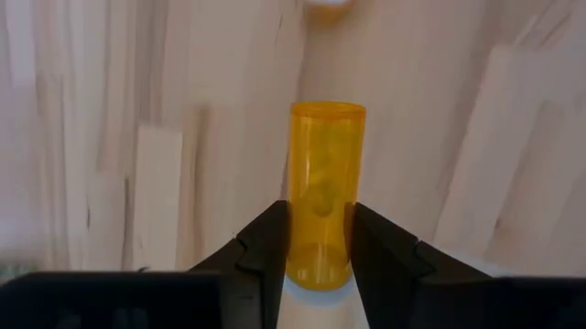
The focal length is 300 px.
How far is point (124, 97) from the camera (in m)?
0.255
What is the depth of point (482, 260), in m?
0.261
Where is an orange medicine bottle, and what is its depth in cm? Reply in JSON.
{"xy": [326, 128], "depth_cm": 8.3}
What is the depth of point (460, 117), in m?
0.234
